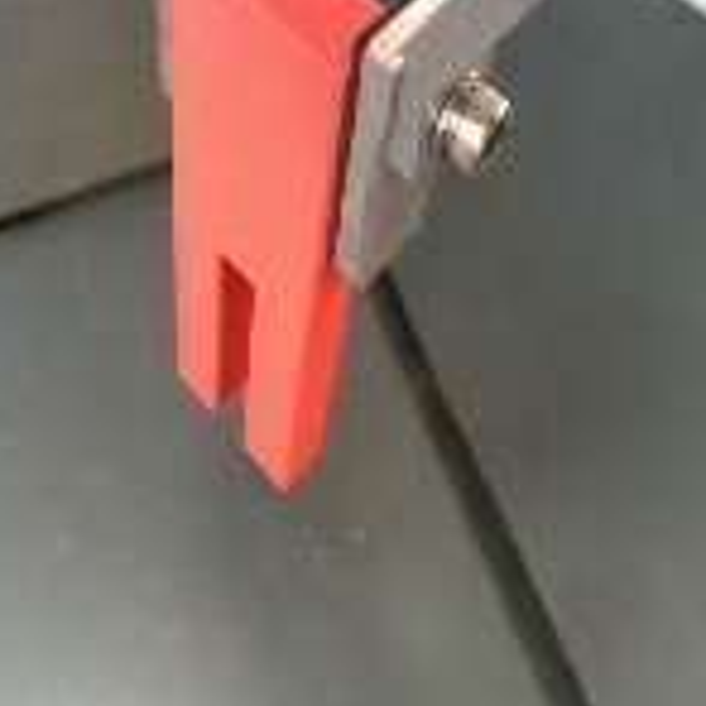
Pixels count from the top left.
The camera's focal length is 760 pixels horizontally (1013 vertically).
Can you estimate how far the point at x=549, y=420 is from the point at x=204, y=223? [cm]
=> About 12.9cm.
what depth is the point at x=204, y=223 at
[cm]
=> About 15.8cm.
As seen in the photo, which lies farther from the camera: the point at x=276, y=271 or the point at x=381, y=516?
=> The point at x=381, y=516.
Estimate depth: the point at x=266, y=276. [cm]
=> About 15.2cm.
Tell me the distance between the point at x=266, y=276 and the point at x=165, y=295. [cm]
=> About 13.4cm.
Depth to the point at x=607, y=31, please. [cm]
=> About 25.0cm.
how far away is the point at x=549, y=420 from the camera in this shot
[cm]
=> About 24.2cm.
